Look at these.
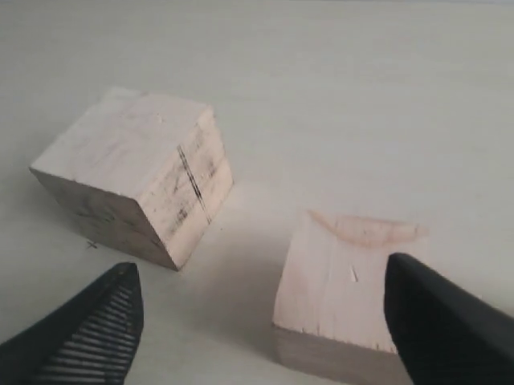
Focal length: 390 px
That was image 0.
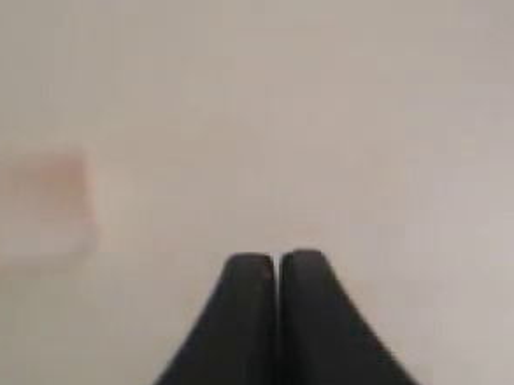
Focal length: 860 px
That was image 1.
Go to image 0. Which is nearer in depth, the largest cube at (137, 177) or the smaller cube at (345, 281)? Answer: smaller cube
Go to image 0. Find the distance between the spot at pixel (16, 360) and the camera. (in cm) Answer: 7.0
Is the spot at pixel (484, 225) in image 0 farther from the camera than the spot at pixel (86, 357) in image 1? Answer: no
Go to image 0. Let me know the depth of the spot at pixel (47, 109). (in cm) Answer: 40.9
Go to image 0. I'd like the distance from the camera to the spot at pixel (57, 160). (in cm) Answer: 22.7
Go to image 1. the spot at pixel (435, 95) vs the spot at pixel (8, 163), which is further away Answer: spot at pixel (435, 95)
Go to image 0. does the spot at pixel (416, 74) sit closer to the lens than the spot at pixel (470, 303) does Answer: no
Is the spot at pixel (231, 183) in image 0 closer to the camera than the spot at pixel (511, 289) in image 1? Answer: yes
